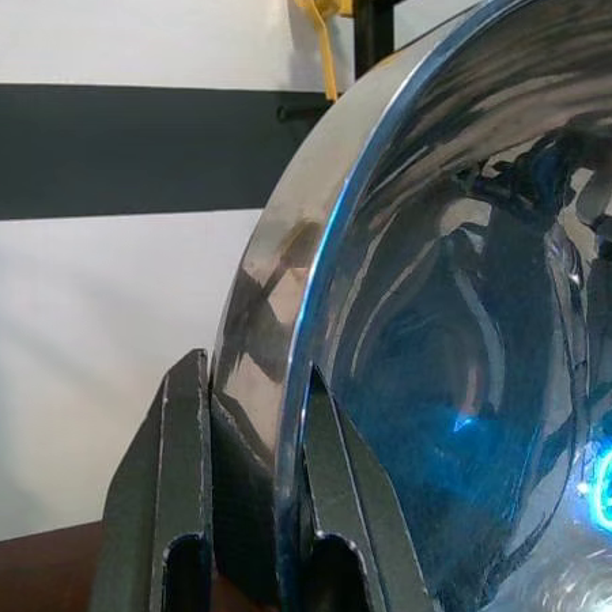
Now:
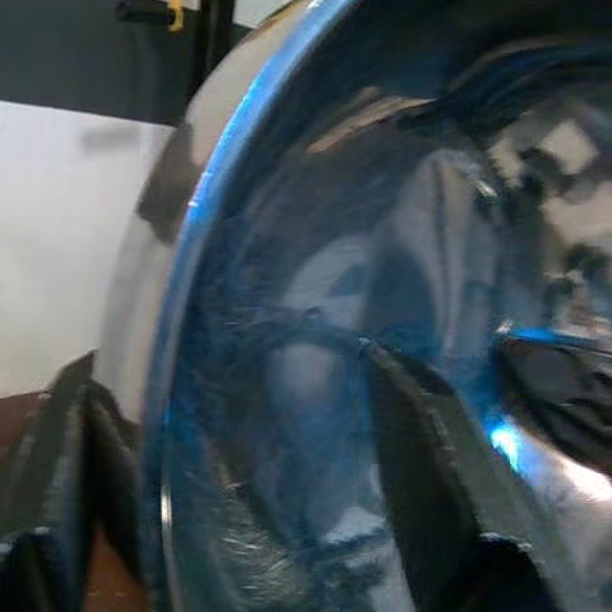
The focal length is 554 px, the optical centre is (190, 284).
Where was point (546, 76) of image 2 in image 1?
out of view
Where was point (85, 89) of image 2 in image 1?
[252, 188]
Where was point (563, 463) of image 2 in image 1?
out of view
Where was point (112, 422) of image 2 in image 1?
on the gripper
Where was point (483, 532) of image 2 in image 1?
on the gripper
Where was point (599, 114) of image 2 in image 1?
out of view
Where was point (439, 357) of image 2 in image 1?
out of view
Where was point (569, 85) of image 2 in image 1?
out of view
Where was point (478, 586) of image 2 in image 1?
on the gripper
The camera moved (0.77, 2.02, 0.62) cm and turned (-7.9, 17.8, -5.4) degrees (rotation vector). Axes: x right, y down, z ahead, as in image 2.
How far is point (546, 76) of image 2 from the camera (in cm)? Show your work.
In image 1: out of view, so can't triangulate
Depth by eye ≈ 13.0 cm
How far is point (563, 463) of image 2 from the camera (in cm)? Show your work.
In image 1: out of view, so can't triangulate
Depth by eye ≈ 15.0 cm
